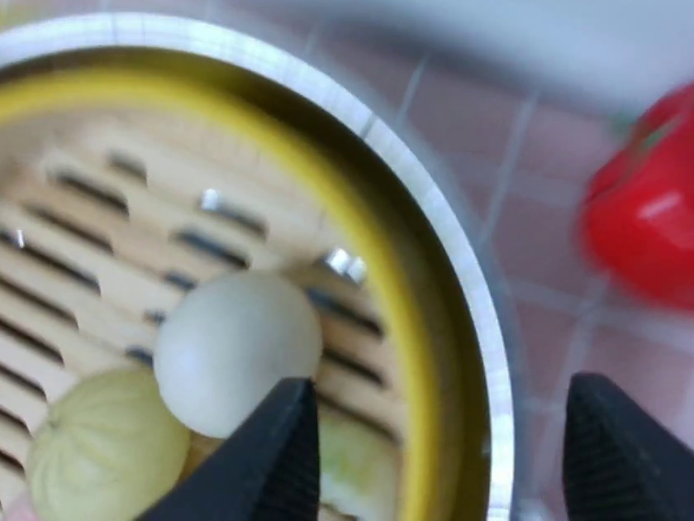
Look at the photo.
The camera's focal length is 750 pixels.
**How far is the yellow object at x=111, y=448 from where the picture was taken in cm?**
around 23.2cm

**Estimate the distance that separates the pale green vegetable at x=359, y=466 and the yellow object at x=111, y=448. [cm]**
around 7.7cm

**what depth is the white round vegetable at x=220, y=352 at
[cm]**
around 21.8cm

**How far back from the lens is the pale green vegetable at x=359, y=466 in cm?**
around 23.7cm

